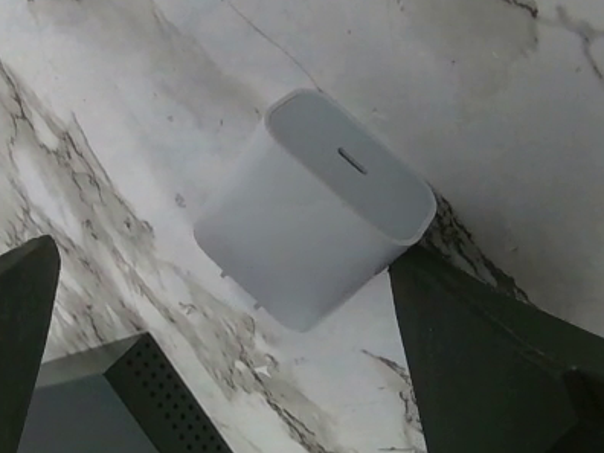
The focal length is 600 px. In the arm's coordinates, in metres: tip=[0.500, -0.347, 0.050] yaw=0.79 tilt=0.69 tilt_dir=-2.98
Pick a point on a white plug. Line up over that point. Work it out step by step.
White plug: at (316, 206)
Going straight down, the gripper lands at: (279, 210)
Error right in the image ≈ 0.025 m
Error up in the image ≈ 0.023 m
Image right, in the arm's axes = (cos(yaw), sin(yaw)) = (cos(0.79), sin(0.79)) = (0.704, 0.710)
Image up, in the arm's axes = (-sin(yaw), cos(yaw)) = (-0.710, 0.704)
Move = error right * image right + error up * image up = 0.025 * (0.704, 0.710) + 0.023 * (-0.710, 0.704) = (0.001, 0.034) m
New position = tip + move = (0.500, -0.347) + (0.001, 0.034) = (0.501, -0.313) m
Distance to move = sqrt(0.001^2 + 0.034^2) = 0.034 m
Lined up before moving (within 0.02 m)? 0.034 >= 0.02, so no
